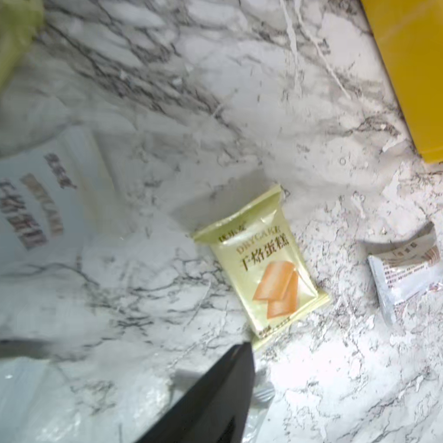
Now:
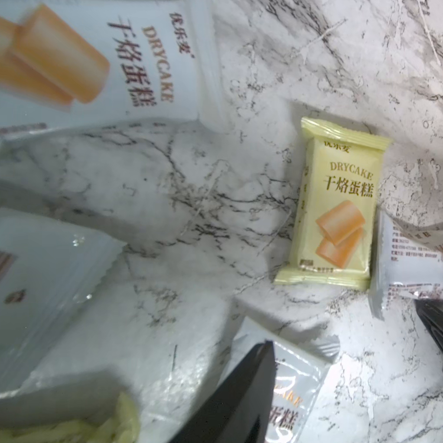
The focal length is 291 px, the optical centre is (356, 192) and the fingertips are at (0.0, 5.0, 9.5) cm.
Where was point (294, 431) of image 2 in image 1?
out of view
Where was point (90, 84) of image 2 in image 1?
out of view
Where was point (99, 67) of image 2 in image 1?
out of view
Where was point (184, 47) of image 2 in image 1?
[64, 182]
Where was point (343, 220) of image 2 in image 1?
[275, 279]
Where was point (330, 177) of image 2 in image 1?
[243, 259]
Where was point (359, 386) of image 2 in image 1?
[307, 414]
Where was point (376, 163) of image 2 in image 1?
[277, 215]
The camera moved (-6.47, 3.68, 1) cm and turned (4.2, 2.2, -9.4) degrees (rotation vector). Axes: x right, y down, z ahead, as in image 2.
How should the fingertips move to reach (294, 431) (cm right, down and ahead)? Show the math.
Match in image 1: out of view, so can't triangulate
Depth ≈ 14.0 cm
Right of the camera ≈ -3.0 cm
Down from the camera ≈ 10.8 cm
Offset = (right, down, depth) - fingertips = (-3.0, 10.8, 14.0) - (0.0, 5.0, 9.5) = (-3.0, 5.8, 4.5) cm
Between the fingers? no
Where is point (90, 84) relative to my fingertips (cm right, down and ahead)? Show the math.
Match in image 1: out of view, so can't triangulate
Depth ≈ 9.9 cm
Right of the camera ≈ -9.1 cm
Down from the camera ≈ -3.5 cm
Offset = (right, down, depth) - fingertips = (-9.1, -3.5, 9.9) - (0.0, 5.0, 9.5) = (-9.1, -8.5, 0.4) cm
Between the fingers? no
